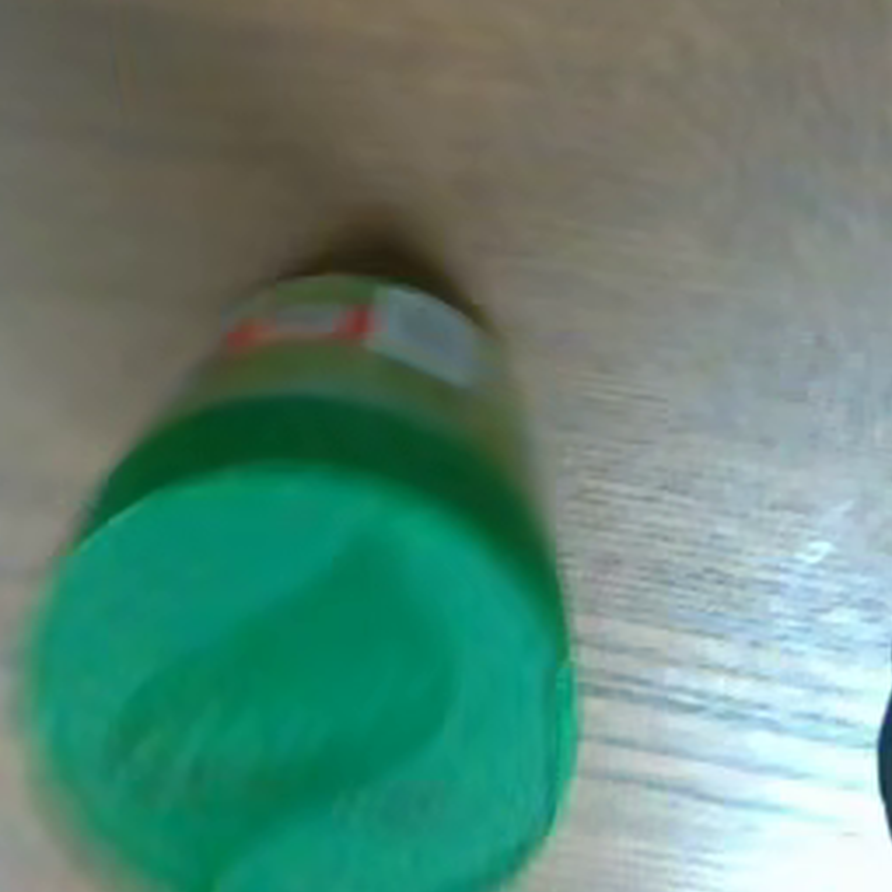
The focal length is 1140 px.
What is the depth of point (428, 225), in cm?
19.6
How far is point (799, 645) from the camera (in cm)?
21.1
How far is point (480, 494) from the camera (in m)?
0.13
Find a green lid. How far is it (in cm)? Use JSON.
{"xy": [299, 659], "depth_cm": 12.6}
